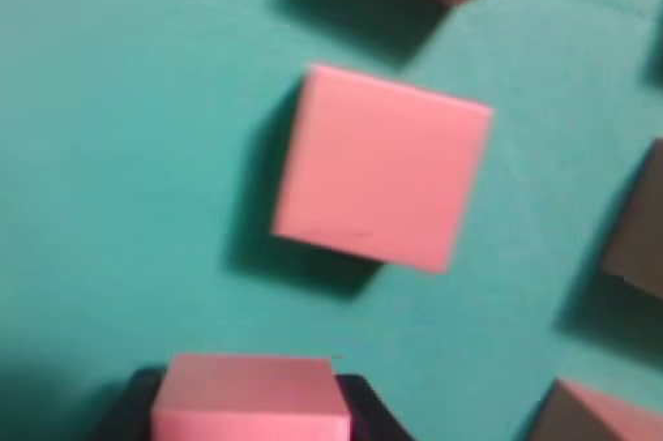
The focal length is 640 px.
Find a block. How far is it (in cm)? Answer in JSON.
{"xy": [385, 153], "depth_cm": 11.9}
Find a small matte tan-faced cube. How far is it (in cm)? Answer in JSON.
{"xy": [634, 255], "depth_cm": 14.0}
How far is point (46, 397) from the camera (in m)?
0.160
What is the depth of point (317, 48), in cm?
13.8
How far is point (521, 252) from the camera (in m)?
0.149
